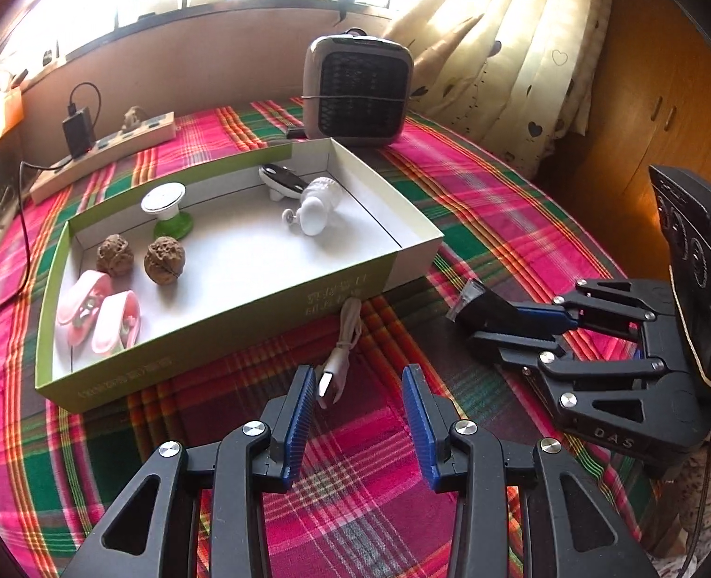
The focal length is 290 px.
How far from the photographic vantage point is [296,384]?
3.98 inches

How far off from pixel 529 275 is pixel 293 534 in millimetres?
239

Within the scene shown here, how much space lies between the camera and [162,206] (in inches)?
6.03

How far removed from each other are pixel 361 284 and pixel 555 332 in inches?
4.62

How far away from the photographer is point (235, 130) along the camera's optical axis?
32.1 cm

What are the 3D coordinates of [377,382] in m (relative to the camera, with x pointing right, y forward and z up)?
(0.011, 0.138, -0.046)

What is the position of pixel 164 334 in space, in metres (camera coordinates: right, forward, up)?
(-0.076, 0.096, -0.018)

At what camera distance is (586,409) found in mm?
80

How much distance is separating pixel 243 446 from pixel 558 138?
106.1cm

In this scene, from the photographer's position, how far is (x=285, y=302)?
12.5 cm

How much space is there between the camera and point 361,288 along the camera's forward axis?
6.03 inches

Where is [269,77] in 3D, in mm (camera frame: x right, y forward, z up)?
(-168, 436, 413)

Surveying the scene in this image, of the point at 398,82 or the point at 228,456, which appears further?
the point at 398,82

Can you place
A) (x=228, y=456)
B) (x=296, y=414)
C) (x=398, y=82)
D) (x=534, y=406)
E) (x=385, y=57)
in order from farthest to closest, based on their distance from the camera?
(x=398, y=82)
(x=385, y=57)
(x=534, y=406)
(x=296, y=414)
(x=228, y=456)

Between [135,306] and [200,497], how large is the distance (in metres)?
0.118

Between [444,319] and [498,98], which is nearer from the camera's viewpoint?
[444,319]

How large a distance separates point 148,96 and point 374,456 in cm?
62.7

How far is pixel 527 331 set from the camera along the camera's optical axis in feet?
0.464

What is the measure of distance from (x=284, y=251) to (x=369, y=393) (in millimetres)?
104

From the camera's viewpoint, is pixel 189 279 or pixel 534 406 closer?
pixel 534 406

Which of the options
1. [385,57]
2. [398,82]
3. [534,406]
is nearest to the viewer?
[534,406]

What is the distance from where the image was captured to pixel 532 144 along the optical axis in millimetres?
678

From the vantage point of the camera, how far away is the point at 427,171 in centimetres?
29.5
